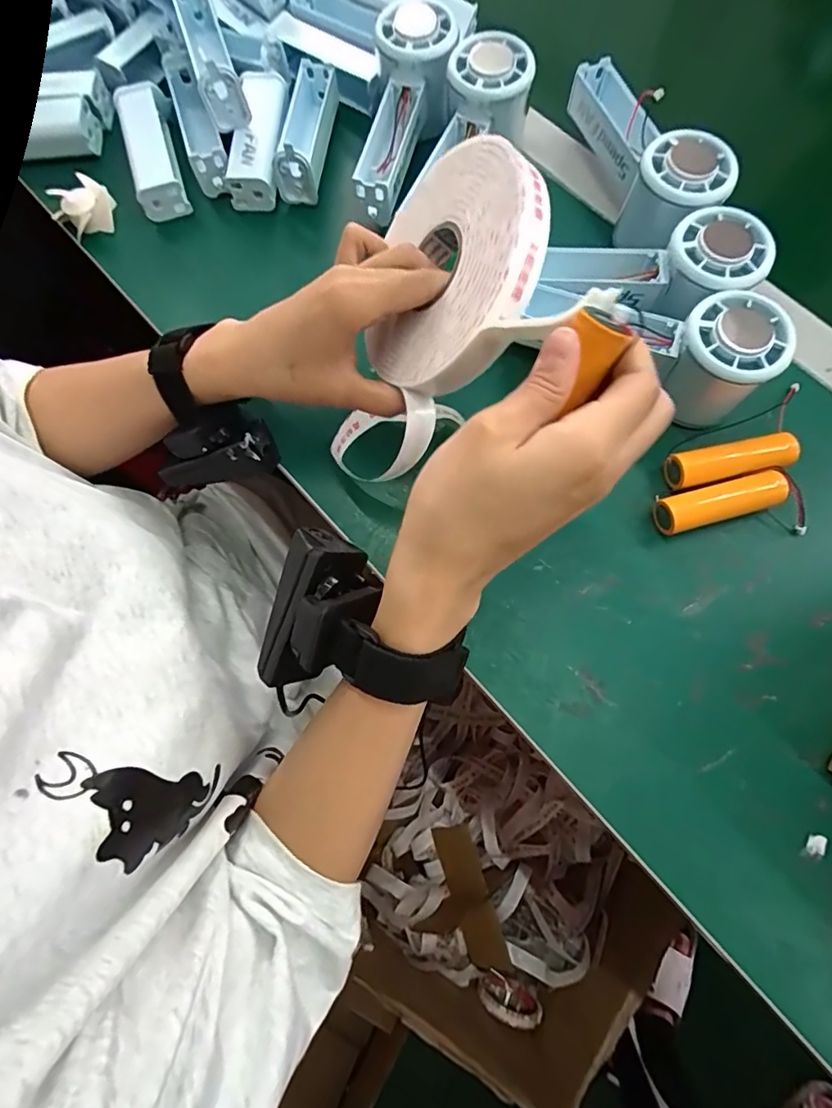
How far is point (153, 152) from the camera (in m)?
0.372
